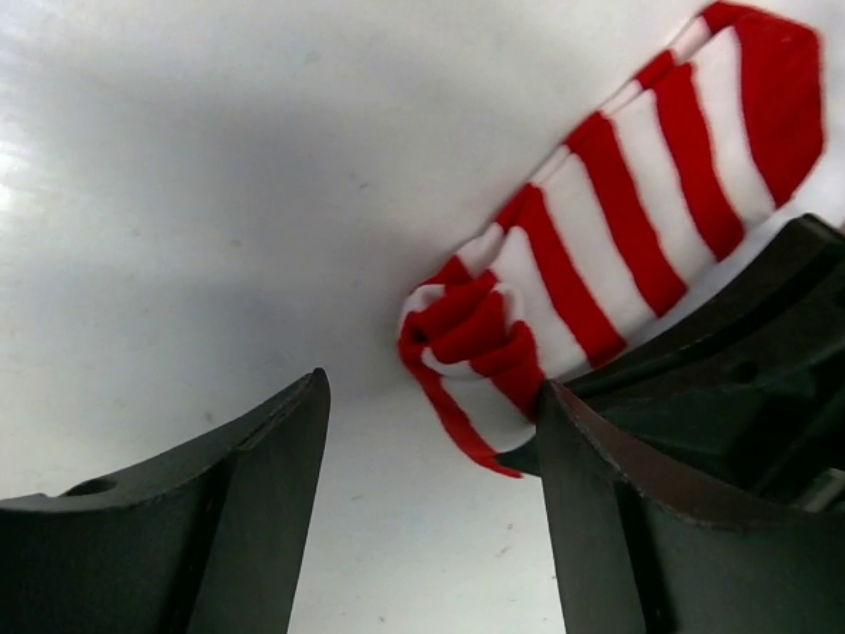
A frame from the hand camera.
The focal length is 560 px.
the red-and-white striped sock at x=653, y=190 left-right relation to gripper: Right.
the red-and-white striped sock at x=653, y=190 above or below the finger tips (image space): Above.
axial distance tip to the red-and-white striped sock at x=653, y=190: 7 centimeters.
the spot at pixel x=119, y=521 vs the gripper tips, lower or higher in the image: Lower.
